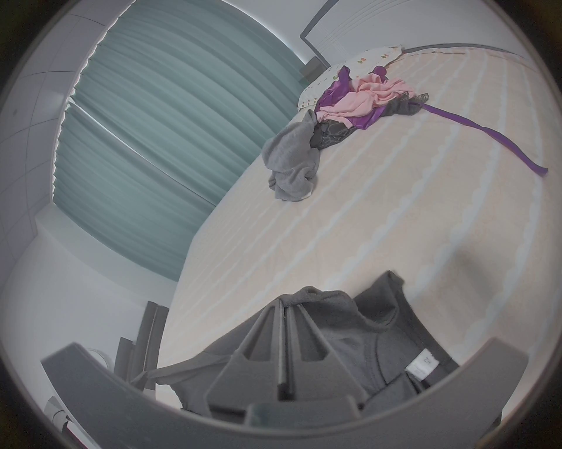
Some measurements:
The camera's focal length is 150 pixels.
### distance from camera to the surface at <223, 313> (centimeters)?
32.8

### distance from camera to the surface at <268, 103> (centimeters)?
121.2

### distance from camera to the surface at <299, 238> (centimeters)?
28.1

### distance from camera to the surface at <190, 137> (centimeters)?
120.3

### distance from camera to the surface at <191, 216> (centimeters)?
163.5

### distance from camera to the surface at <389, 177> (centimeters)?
20.1

